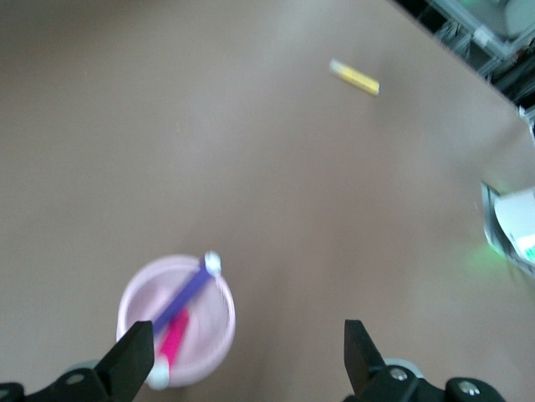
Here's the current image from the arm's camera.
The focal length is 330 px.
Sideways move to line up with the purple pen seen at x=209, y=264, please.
4.1 centimeters left

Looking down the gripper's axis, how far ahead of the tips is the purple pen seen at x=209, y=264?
11.2 centimeters

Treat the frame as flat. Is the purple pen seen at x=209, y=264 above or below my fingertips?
above

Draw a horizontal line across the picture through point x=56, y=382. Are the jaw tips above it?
yes

